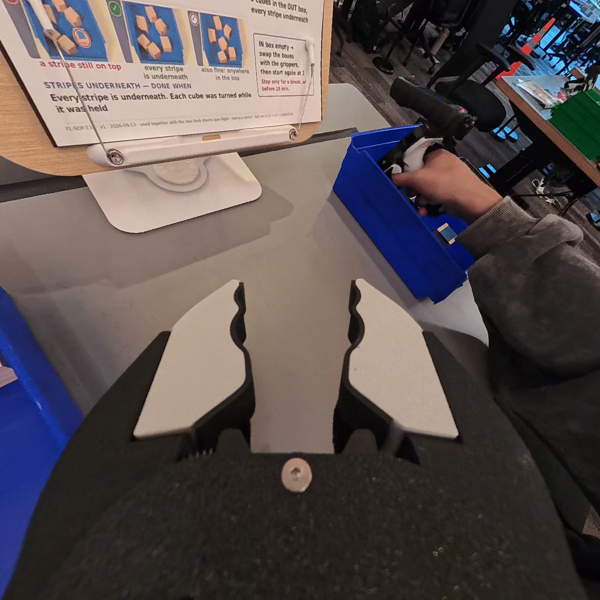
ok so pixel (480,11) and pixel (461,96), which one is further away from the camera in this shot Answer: pixel (461,96)
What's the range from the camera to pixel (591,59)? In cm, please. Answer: 315.1 centimetres
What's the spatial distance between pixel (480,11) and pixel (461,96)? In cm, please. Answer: 36.9 centimetres
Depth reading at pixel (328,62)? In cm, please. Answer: 30.5 centimetres
